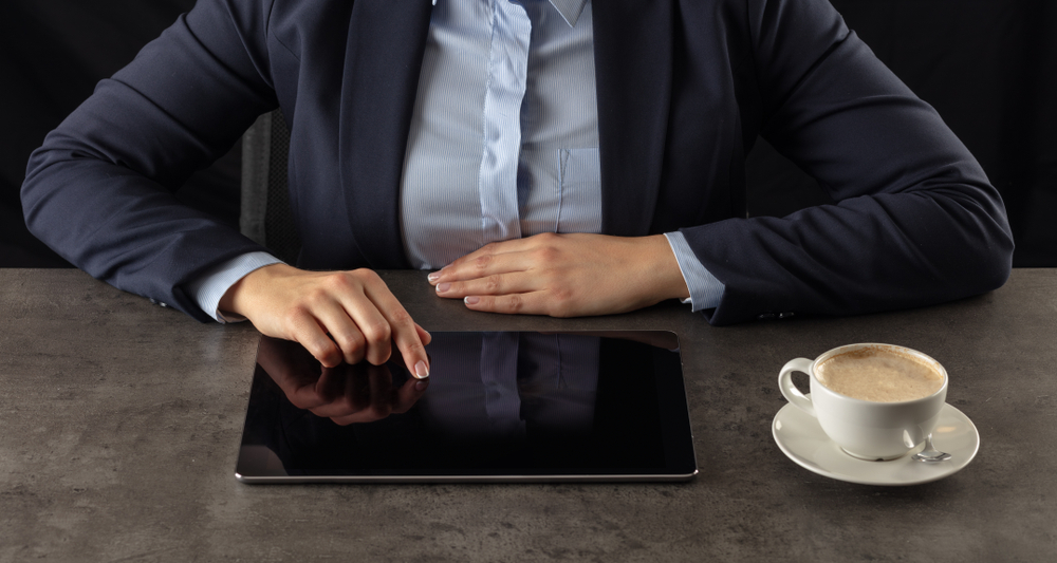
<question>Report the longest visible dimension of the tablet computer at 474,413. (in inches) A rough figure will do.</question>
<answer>10</answer>
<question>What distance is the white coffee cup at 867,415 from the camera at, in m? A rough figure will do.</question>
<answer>0.68</answer>
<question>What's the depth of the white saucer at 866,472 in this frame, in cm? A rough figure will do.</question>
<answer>69</answer>
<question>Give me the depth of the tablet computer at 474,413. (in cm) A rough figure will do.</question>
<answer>75</answer>
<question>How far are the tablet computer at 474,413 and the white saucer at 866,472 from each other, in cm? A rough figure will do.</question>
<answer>23</answer>
